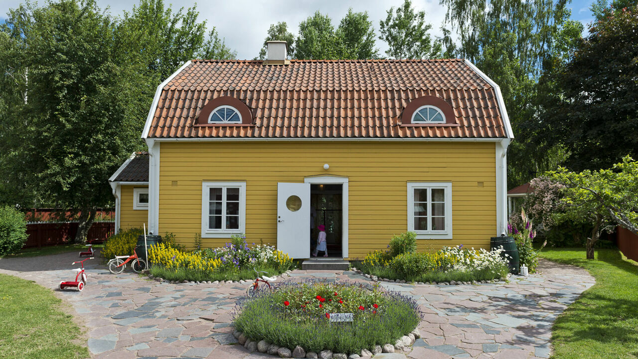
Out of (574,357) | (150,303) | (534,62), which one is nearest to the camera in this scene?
(574,357)

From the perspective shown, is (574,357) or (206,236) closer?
(574,357)

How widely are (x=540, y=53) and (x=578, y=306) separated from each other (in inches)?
949

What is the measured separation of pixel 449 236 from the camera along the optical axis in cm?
1218

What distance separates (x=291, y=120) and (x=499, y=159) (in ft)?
20.5

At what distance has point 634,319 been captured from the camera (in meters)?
6.93

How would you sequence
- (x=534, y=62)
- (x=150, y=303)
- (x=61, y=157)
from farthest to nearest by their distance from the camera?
1. (x=534, y=62)
2. (x=61, y=157)
3. (x=150, y=303)

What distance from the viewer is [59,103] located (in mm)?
17000

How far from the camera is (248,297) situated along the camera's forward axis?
7.60 metres

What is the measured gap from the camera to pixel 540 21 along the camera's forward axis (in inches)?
1072

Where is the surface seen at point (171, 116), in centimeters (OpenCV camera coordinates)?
(-450, -191, 1281)

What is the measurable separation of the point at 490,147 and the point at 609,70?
9.57m

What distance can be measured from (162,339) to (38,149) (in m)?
14.4

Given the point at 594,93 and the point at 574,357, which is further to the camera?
the point at 594,93

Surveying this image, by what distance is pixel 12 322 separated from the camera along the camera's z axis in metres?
6.67

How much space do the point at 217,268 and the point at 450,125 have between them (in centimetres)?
772

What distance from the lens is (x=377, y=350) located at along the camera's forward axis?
546cm

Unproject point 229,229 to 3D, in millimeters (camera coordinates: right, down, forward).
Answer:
(-2671, 1472, 12438)

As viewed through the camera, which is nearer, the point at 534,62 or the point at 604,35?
the point at 604,35

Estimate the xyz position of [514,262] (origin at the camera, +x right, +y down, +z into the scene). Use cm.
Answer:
(525, 221, 1123)

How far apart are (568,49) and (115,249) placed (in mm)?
24939

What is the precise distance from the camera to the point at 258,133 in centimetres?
1245

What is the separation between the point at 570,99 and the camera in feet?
66.7
